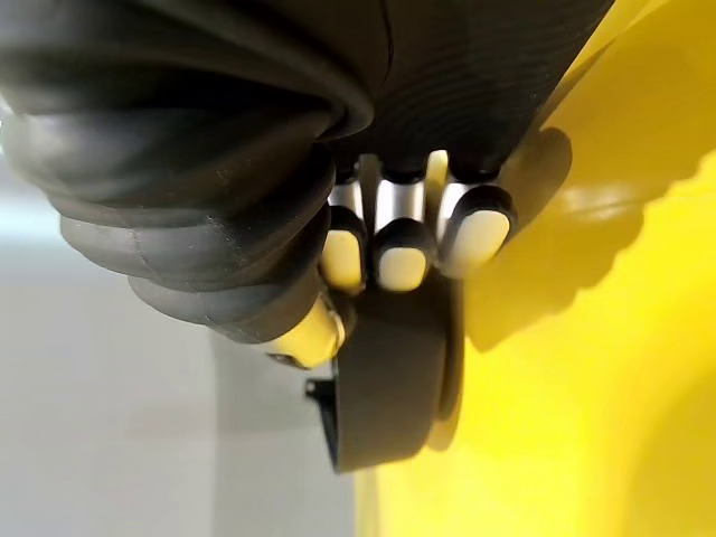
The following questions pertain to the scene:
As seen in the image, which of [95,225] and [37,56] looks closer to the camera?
[37,56]

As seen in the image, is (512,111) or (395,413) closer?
(512,111)

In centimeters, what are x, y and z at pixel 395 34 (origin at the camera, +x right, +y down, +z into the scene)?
(0.8, -4.4, 6.0)

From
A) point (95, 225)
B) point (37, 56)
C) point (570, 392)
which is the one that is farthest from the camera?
point (570, 392)

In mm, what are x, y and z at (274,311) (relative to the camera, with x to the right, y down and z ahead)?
(-18, 6, 80)

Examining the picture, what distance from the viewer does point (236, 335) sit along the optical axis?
3.48 inches

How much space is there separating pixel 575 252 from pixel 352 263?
0.272 ft

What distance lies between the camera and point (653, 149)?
0.323 feet

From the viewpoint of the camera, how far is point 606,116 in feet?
0.360

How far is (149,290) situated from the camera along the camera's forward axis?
75mm

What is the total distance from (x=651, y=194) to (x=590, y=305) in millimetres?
40

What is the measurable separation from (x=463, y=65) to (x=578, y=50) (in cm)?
2.5

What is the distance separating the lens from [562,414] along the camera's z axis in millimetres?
135

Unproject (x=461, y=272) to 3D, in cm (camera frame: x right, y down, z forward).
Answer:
(3.8, -0.4, 11.7)

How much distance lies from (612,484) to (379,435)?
8.6cm

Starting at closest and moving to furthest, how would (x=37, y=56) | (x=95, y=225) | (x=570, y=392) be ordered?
(x=37, y=56) → (x=95, y=225) → (x=570, y=392)

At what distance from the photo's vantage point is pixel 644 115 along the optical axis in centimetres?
10.0

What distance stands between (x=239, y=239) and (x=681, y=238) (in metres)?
0.117

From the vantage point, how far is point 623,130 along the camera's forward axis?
105mm

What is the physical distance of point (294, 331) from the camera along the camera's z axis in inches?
3.72

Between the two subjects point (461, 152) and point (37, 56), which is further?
point (461, 152)

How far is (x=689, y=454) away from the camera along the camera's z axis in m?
0.094
